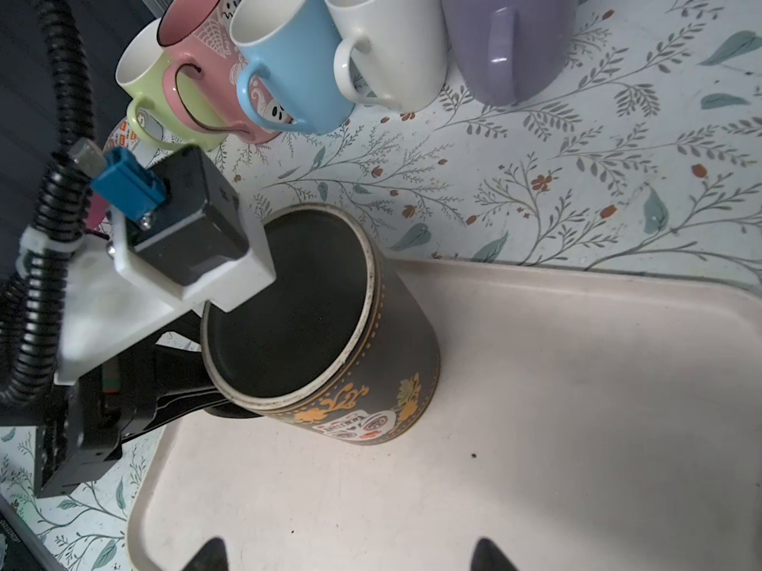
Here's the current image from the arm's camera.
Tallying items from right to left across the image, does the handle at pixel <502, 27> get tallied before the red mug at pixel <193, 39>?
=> yes
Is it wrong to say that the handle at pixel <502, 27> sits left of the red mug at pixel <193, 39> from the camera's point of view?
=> yes
